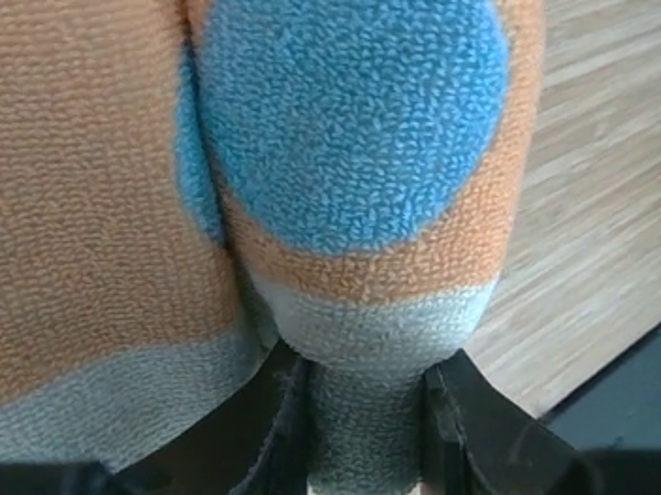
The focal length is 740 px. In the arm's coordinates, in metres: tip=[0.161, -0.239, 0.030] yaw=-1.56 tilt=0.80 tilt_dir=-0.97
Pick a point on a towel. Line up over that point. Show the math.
Towel: at (162, 70)
Where the gripper would land: (315, 297)
Error right in the picture ~ -0.030 m
Error up in the picture ~ 0.055 m
Picture right, in the arm's axes = (cos(yaw), sin(yaw)) = (cos(-1.56), sin(-1.56)) = (0.011, -1.000)
Picture up, in the arm's axes = (-sin(yaw), cos(yaw)) = (1.000, 0.011)
Move = error right * picture right + error up * picture up = -0.030 * (0.011, -1.000) + 0.055 * (1.000, 0.011) = (0.055, 0.031) m
Target = tip + move = (0.161, -0.239) + (0.055, 0.031) = (0.216, -0.208) m
Length of the move = sqrt(0.055**2 + 0.031**2) = 0.063 m
Lined up before moving (within 0.02 m)? 0.063 >= 0.02, so no
